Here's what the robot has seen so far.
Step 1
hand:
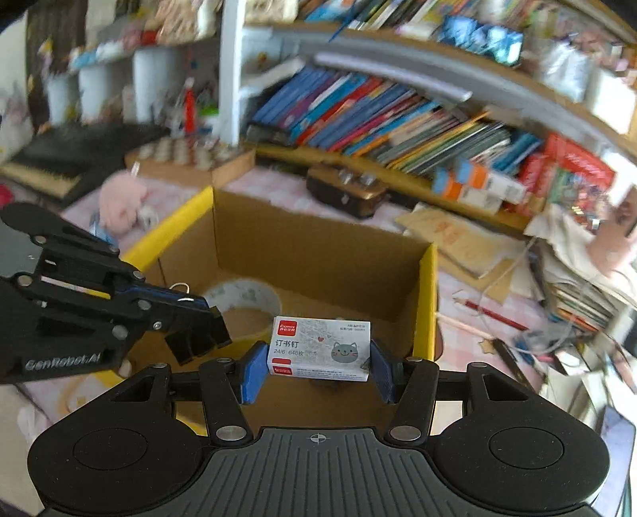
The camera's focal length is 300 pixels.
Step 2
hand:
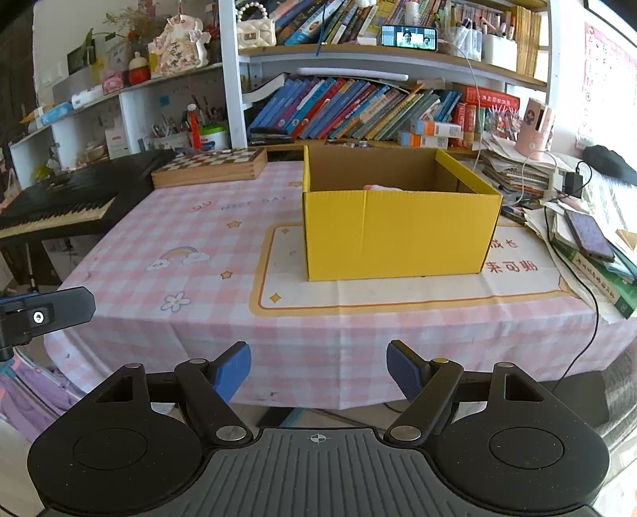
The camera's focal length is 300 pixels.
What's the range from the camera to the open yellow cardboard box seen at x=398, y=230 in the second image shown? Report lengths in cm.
Roughly 32.8 cm.
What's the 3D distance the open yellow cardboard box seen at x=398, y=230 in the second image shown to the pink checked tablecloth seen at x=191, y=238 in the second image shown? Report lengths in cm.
The distance is about 33.7 cm.
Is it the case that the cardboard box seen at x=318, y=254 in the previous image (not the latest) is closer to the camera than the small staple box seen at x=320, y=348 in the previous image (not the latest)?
no
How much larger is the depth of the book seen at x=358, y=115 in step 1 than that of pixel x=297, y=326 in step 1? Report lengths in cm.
The book seen at x=358, y=115 in step 1 is farther by 41.5 cm.
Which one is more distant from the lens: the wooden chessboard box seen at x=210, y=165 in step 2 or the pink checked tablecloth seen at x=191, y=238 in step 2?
My answer is the wooden chessboard box.
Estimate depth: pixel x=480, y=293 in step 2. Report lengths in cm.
Approximately 34.4 cm.
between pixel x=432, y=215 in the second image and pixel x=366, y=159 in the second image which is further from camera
Pixel x=366, y=159 in the second image is further.
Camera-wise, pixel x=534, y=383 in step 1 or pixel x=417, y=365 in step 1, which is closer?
Pixel x=417, y=365 in step 1 is the nearer one.
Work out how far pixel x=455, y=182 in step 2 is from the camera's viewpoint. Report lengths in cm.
Approximately 41.7 cm.
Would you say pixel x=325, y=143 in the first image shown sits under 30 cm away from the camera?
no
